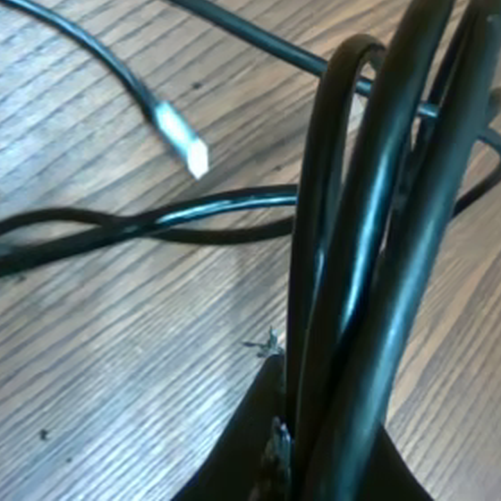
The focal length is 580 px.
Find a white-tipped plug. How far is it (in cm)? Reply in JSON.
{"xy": [179, 135], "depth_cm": 24.2}
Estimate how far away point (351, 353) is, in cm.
6.6
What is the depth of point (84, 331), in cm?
22.0
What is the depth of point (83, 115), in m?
0.22
